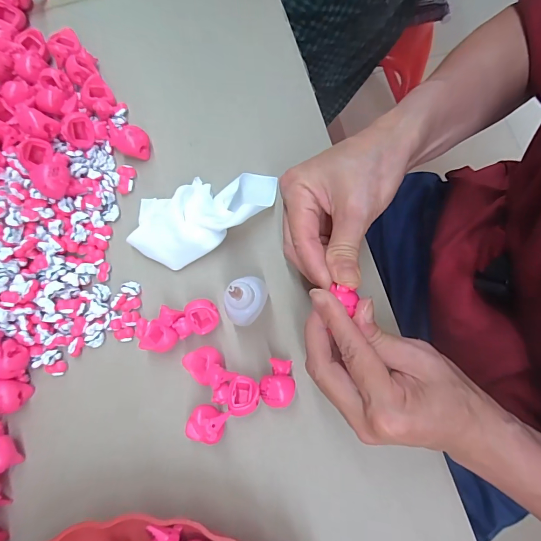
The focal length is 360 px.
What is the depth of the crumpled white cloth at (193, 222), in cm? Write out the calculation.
Edge pixels: (144, 255), (276, 177)
Actual size ≈ 11.6 cm
Size in the image = sqrt((276 - 144)^2 + (255 - 177)^2) = 153 px
Distance = focal length * actual size / size in the image = 360 * 11.6 / 153 = 27.3 cm
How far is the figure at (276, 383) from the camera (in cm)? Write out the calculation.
Edge pixels: (276, 358), (276, 408)
Actual size ≈ 3.5 cm
Size in the image = 408 - 358 = 50 px
Distance = focal length * actual size / size in the image = 360 * 3.5 / 50 = 25.2 cm
